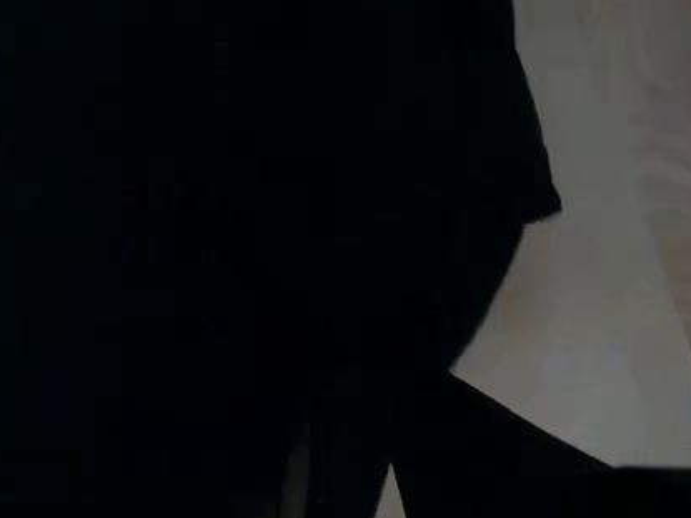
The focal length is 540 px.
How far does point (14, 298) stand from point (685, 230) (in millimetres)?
235

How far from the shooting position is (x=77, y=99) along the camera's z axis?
0.554 ft

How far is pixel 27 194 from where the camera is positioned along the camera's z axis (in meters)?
0.166

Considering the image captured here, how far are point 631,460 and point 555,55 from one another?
0.508ft

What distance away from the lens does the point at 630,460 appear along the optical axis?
21.5 centimetres

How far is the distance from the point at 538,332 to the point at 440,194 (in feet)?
0.227

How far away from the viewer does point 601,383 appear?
214mm

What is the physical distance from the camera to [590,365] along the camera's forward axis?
214 millimetres

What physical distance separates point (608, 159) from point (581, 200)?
17mm

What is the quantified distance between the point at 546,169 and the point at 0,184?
0.625 feet

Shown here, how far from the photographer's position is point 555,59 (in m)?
0.208

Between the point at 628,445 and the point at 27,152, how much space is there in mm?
241

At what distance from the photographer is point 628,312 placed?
0.212 metres

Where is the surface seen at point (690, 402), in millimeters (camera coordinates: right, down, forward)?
(127, 54, 212)

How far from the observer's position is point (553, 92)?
0.208m

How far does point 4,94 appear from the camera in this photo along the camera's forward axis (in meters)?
0.165

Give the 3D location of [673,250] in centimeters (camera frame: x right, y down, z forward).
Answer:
(11.8, -0.3, 21.0)

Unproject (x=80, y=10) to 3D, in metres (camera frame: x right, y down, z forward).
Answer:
(-0.088, -0.082, 0.171)
